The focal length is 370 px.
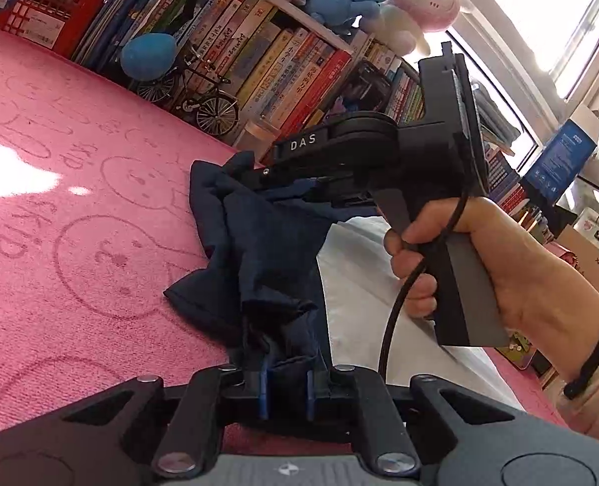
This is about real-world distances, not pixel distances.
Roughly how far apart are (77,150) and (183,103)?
327 millimetres

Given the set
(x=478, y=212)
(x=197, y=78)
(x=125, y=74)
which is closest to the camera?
(x=478, y=212)

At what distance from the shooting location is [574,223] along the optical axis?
0.759 meters

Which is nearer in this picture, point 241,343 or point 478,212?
point 241,343

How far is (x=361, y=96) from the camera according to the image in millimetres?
609

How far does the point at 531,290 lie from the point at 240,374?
197 millimetres

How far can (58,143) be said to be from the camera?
21.5 cm

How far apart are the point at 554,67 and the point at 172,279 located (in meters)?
1.167

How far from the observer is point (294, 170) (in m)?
0.244

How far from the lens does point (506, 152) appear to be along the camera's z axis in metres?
0.741

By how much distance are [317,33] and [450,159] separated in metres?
0.430

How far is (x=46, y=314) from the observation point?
110 mm

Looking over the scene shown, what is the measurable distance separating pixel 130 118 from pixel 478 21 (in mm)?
789

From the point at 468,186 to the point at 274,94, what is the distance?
439mm

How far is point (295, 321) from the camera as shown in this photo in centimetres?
15.3

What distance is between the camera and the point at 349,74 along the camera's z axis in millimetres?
591

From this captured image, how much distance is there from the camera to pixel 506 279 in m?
0.215

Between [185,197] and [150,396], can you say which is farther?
[185,197]

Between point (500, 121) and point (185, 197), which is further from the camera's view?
point (500, 121)

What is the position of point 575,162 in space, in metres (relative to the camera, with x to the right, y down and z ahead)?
(0.657, -0.202, 0.693)

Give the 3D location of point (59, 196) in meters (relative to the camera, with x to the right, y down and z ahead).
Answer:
(-0.129, -0.027, 0.170)

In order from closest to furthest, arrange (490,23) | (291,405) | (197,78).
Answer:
(291,405) < (197,78) < (490,23)

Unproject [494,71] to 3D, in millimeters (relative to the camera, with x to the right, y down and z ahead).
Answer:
(489, -435, 772)
